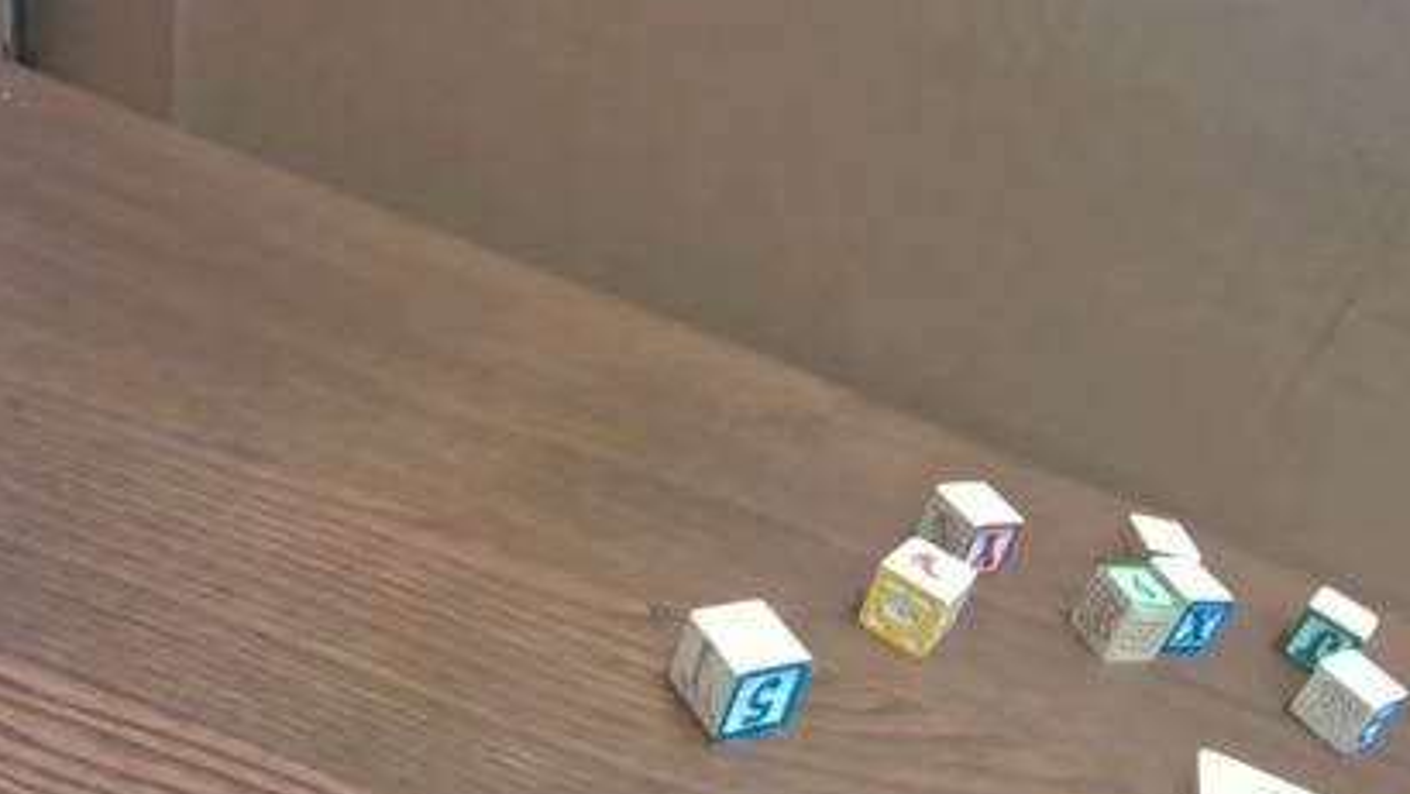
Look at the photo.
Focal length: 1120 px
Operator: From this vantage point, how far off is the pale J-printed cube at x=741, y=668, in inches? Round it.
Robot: 13
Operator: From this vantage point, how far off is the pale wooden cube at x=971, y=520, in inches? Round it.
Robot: 19
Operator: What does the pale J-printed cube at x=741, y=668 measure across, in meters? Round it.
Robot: 0.04
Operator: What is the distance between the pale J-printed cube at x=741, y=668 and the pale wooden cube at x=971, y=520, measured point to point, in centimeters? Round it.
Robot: 17
